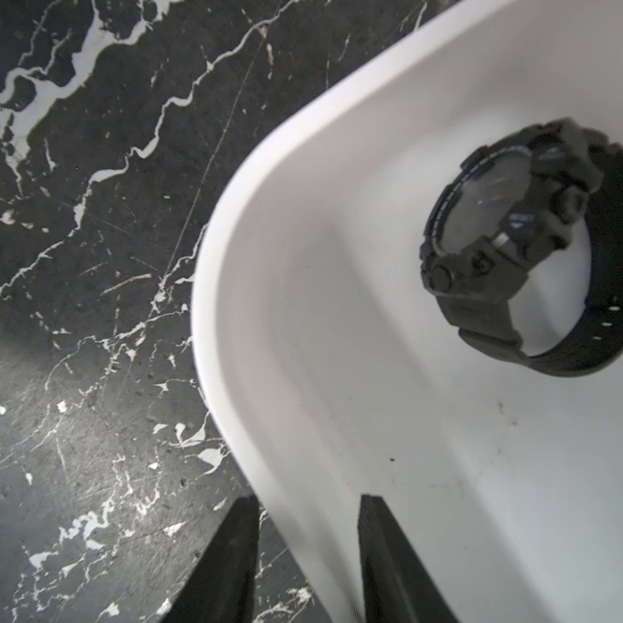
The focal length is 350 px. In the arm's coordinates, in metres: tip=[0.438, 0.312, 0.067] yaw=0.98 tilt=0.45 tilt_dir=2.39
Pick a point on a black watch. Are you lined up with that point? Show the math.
Black watch: at (551, 176)
Where the gripper would land: (304, 438)
Error right in the image ≈ 0.063 m
Error up in the image ≈ 0.086 m
Image right, in the arm's axes = (cos(yaw), sin(yaw)) = (cos(0.98), sin(0.98)) = (0.557, 0.830)
Image up, in the arm's axes = (-sin(yaw), cos(yaw)) = (-0.830, 0.557)
Move = error right × image right + error up × image up = 0.063 × (0.557, 0.830) + 0.086 × (-0.830, 0.557) = (-0.036, 0.100) m
New position = tip + move = (0.438, 0.312) + (-0.036, 0.100) = (0.402, 0.412) m
Distance to move = √((-0.036)² + 0.100²) = 0.106 m
Lined up (within 0.02 m)? 0.106 ≥ 0.02, so no
